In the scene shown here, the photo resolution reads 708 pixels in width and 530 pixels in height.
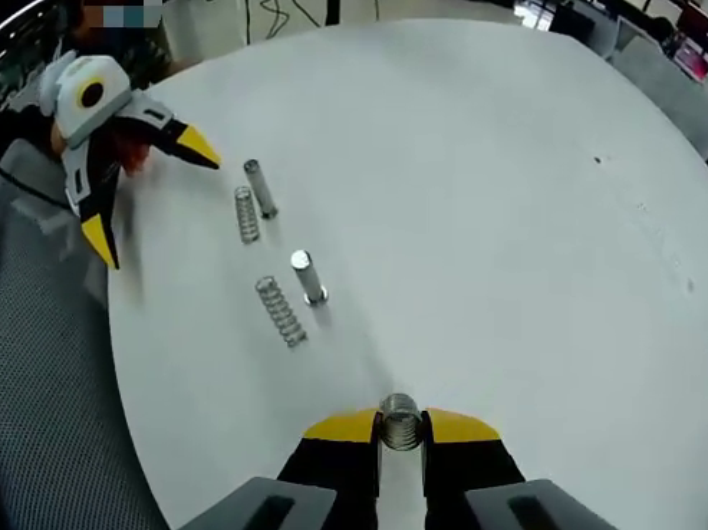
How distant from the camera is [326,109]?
322 mm

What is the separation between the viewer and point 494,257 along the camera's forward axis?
228 mm

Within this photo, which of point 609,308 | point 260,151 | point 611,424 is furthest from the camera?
point 260,151

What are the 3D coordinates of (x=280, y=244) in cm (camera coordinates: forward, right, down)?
(23.8, -5.9, -1.6)

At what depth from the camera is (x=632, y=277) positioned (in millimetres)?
215

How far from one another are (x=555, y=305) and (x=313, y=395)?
0.198 m

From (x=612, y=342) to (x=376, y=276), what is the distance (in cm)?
21.6

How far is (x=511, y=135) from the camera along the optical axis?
0.304 meters

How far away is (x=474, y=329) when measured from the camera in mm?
201

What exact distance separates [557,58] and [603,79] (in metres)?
0.146

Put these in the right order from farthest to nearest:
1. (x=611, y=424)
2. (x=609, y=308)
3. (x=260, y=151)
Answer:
1. (x=260, y=151)
2. (x=609, y=308)
3. (x=611, y=424)

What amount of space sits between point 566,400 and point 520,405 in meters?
0.043

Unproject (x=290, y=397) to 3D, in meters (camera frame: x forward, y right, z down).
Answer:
(0.184, -0.043, 0.086)

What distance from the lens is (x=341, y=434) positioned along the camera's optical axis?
85 millimetres

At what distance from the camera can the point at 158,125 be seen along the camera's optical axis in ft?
0.696

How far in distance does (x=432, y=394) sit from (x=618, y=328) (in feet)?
0.615

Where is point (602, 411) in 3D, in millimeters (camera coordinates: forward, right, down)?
(161, 195, 117)

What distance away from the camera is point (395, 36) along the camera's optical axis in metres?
0.440

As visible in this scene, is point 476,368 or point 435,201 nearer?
point 476,368

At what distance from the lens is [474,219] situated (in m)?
0.246

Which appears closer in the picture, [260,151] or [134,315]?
[134,315]

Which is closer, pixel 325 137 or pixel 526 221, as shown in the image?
pixel 526 221

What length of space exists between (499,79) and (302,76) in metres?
0.295
